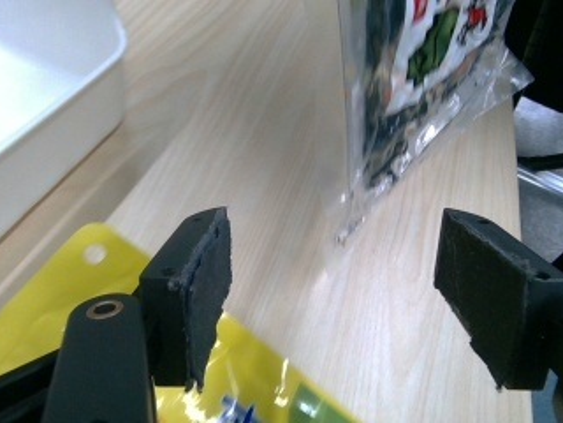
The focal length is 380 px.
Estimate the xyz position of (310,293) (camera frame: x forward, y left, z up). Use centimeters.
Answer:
(18.8, -1.5, -4.0)

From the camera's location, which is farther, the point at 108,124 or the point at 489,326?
the point at 108,124

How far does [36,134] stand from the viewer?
15.0 centimetres

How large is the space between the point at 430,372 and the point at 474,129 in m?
0.20

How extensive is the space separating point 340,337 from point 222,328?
59mm

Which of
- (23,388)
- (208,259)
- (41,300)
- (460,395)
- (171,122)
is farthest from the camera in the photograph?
(171,122)

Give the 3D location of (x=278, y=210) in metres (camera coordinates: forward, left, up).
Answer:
(0.211, 0.001, 0.001)

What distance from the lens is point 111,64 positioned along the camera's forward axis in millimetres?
175

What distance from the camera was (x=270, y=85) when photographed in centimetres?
26.6

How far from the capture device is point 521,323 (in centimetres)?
6.7

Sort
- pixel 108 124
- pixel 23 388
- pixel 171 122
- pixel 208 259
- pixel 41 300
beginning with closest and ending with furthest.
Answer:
pixel 23 388
pixel 208 259
pixel 41 300
pixel 108 124
pixel 171 122

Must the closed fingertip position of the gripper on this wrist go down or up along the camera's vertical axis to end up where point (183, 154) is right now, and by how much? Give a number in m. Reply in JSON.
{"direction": "up", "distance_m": 0.040}

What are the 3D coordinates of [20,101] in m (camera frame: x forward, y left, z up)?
(0.212, 0.140, 0.059)

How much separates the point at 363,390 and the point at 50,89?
229 mm

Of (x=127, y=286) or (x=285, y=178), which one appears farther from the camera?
(x=285, y=178)

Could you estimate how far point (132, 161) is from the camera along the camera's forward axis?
0.21m

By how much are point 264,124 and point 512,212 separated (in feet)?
0.57

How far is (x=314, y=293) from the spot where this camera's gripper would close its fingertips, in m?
0.08

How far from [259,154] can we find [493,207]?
0.520 ft

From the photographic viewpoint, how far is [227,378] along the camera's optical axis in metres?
0.14

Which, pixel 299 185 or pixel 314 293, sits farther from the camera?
pixel 299 185

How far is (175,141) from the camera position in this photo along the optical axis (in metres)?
0.22

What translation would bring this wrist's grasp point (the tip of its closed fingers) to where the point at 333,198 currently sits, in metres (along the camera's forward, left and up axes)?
(0.111, -0.015, 0.015)

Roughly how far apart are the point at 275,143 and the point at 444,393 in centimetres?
16.3

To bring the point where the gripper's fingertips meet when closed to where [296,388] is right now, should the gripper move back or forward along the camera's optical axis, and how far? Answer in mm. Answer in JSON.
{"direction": "forward", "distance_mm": 35}

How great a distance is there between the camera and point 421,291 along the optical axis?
0.20 metres

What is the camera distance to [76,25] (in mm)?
198
